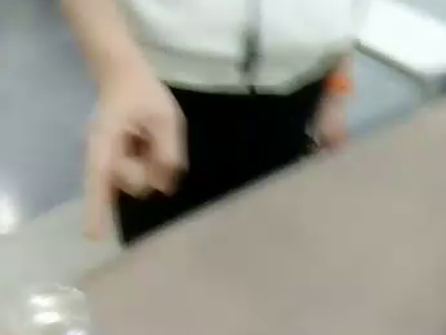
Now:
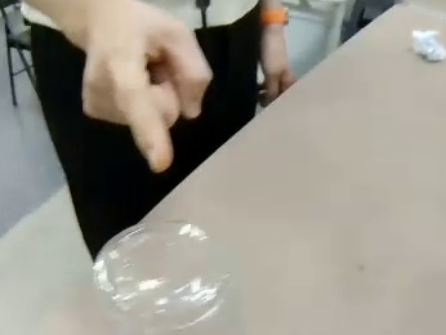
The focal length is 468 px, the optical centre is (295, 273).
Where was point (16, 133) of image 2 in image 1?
hidden
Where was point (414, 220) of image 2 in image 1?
[349, 319]
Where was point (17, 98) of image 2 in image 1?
hidden
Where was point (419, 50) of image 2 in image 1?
out of view
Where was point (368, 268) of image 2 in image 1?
out of view
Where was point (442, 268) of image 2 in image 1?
out of view
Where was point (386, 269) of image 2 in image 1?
out of view
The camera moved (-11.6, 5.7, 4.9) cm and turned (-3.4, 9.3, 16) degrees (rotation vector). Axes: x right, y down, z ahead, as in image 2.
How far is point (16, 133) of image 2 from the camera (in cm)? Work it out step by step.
Match in image 1: hidden, so can't triangulate
Estimated depth: about 196.6 cm
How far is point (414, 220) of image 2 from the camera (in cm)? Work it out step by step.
Match in image 1: (349, 319)
Lens distortion: small
Corrected for the turn = (349, 319) rotated by (3.4, -9.3, -16) degrees = (280, 285)
Shift in x = 280 - 414 = -134 px
Pixels from centre = 280 - 295 = -15 px
Depth = (focal length * move right - pixels from centre * move ahead) / shift = (468 * (-11.6) - (-15) * 4.9) / (-134) = (-5428.8 - (-73.5)) / (-134) = -5355.3 / (-134) = 40.0 cm
